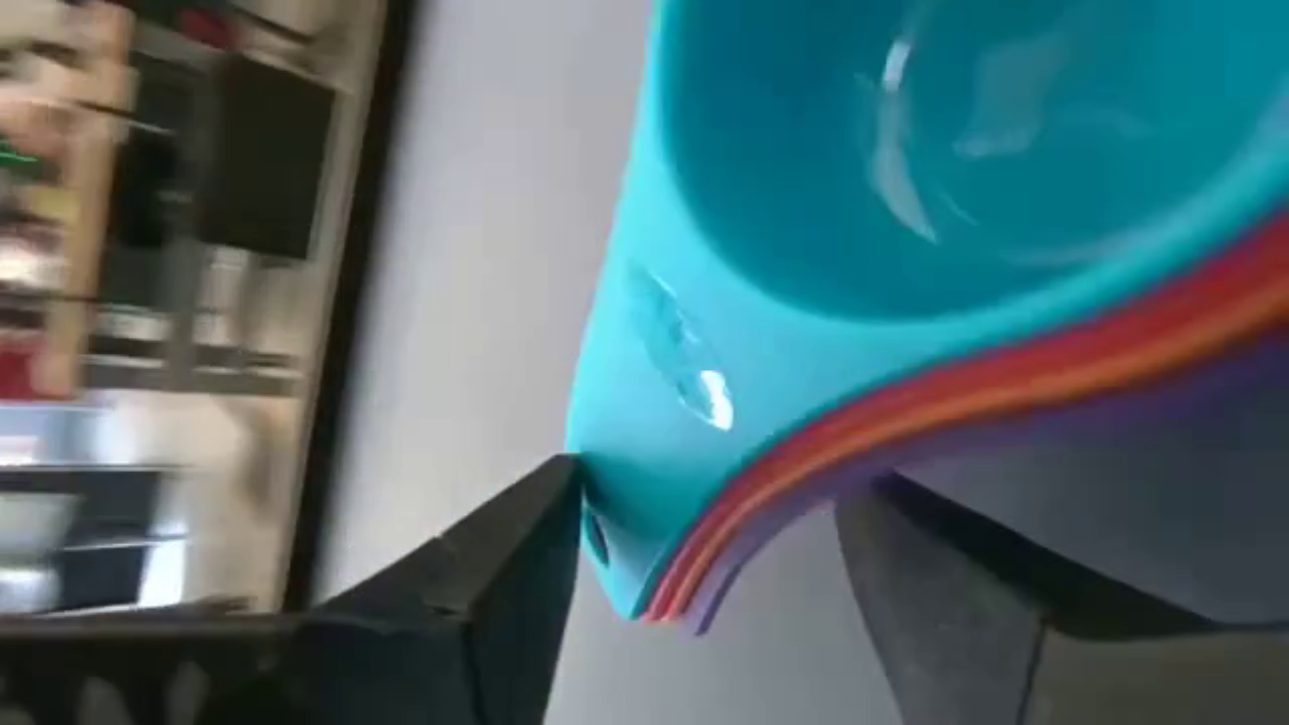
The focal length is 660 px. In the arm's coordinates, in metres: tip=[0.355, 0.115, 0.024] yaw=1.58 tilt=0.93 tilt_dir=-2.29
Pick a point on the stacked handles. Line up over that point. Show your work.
Stacked handles: pixel (665, 574)
Spot straight below the gripper: (710, 482)
Error right in the image ≈ 0.003 m
Error up in the image ≈ -0.014 m
Image right, in the arm's axes = (cos(yaw), sin(yaw)) = (cos(1.58), sin(1.58)) = (-0.009, 1.000)
Image up, in the arm's axes = (-sin(yaw), cos(yaw)) = (-1.000, -0.009)
Move = error right · image right + error up · image up = 0.003 · (-0.009, 1.000) + (-0.014) · (-1.000, -0.009) = (0.014, 0.003) m
Goal = tip + move = (0.355, 0.115) + (0.014, 0.003) = (0.369, 0.118) m
Distance to move = √(0.014² + 0.003²) = 0.014 m
Lined up already (within 0.02 m)? 0.014 < 0.02, so yes
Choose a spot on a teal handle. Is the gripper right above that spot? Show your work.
Teal handle: pixel (605, 528)
Spot straight below the gripper: (710, 482)
Error right in the image ≈ -0.008 m
Error up in the image ≈ -0.008 m
Image right, in the arm's axes = (cos(yaw), sin(yaw)) = (cos(1.58), sin(1.58)) = (-0.009, 1.000)
Image up, in the arm's axes = (-sin(yaw), cos(yaw)) = (-1.000, -0.009)
Move = error right · image right + error up · image up = -0.008 · (-0.009, 1.000) + (-0.008) · (-1.000, -0.009) = (0.008, -0.008) m
Goal = tip + move = (0.355, 0.115) + (0.008, -0.008) = (0.363, 0.107) m
Distance to move = √(0.008² + (-0.008)²) = 0.011 m
Lined up (within 0.02 m)? 0.011 < 0.02, so yes
